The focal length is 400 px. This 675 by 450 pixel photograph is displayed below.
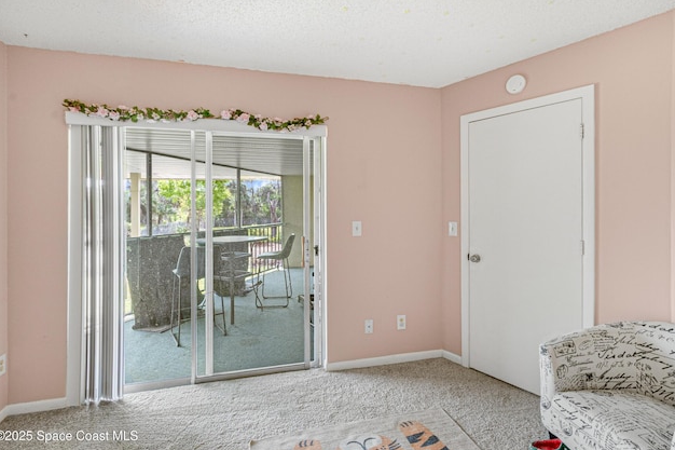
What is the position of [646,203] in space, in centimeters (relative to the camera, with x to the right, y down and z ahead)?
(174, -12, 224)

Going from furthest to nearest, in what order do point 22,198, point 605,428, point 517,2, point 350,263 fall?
point 350,263 > point 22,198 > point 517,2 > point 605,428

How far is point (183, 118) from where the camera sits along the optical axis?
2868 mm

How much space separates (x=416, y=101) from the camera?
3.47 meters

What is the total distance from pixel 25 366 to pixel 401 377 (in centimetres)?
262

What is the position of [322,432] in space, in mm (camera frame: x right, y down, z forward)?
(-87, 1231, 2370)

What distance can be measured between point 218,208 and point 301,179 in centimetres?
70

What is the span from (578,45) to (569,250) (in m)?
1.31

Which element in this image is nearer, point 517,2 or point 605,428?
point 605,428

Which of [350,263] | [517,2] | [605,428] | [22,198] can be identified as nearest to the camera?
[605,428]

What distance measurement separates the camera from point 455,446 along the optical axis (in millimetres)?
2210

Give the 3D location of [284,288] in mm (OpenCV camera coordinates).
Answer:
(-440, 525, 3293)

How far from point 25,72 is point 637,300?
4.00 meters

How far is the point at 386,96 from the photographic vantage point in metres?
3.39

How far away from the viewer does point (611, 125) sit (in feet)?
7.83

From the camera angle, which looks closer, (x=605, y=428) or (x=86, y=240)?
(x=605, y=428)

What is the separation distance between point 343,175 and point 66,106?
6.46ft

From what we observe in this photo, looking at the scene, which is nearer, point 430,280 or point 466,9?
point 466,9

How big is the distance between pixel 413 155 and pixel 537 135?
3.34 feet

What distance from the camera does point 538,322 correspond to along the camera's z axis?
110 inches

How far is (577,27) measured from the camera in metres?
2.33

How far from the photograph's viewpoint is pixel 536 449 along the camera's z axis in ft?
6.91

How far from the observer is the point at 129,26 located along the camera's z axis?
91.3 inches
